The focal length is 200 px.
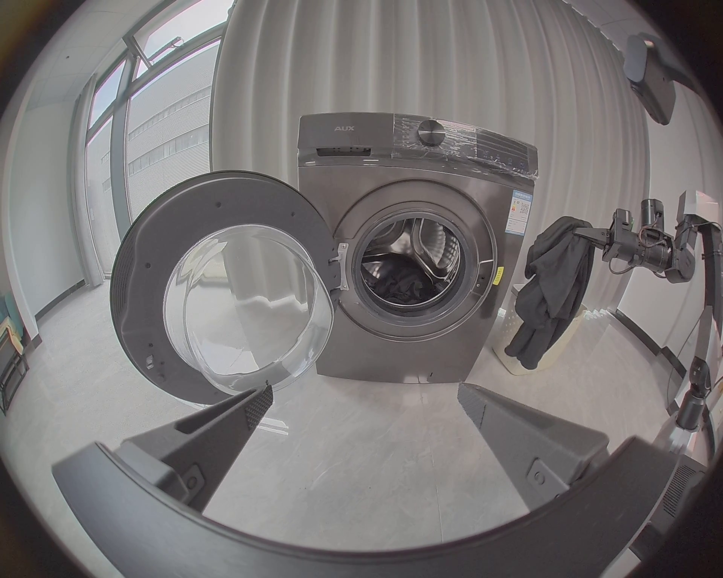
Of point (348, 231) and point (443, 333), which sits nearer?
point (348, 231)

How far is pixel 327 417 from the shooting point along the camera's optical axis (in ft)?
1.896

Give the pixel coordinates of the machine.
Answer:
(415,248)

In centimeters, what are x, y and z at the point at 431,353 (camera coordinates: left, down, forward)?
(-23.7, 22.3, 61.8)

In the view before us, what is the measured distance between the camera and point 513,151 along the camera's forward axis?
325 mm

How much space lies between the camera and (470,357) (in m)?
0.619

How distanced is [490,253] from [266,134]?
1081 millimetres

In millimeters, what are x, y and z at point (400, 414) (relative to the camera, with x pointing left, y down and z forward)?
(-138, 439, 595)

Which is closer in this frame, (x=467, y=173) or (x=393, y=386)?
(x=467, y=173)

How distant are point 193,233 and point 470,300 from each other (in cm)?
64.1

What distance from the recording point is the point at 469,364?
0.635 m

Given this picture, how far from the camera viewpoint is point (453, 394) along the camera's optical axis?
0.661 m

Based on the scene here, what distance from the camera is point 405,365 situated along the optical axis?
653 mm

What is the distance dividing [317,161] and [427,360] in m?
0.673

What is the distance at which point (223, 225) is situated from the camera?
9.61 inches

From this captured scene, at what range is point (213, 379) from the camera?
11.21 inches

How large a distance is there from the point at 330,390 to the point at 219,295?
1.855ft

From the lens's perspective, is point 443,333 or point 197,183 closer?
point 197,183
